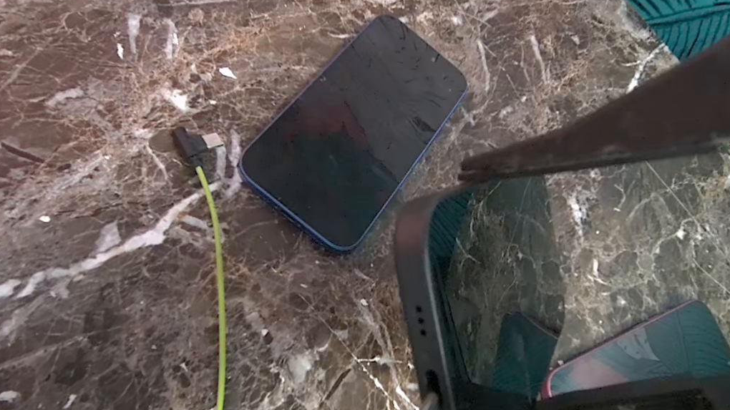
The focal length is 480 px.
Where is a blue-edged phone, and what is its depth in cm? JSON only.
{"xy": [336, 152], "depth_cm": 25.5}
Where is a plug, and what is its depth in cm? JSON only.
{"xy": [198, 145], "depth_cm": 23.0}
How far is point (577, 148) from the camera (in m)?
0.110
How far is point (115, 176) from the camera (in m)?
0.216
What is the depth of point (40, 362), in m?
0.182
